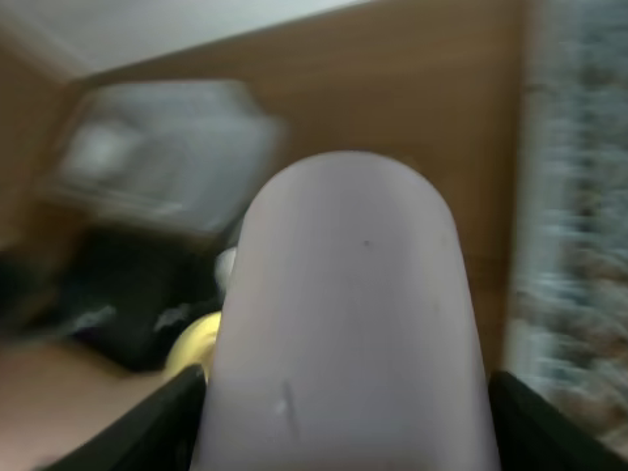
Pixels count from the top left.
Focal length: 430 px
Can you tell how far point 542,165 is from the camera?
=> Maybe 14.9 inches.
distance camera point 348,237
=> Its depth is about 3.8 inches.
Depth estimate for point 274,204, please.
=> Maybe 4.4 inches.
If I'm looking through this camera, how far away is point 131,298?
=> Depth: 24.8 inches.
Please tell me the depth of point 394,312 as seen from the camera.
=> Depth: 3.5 inches.
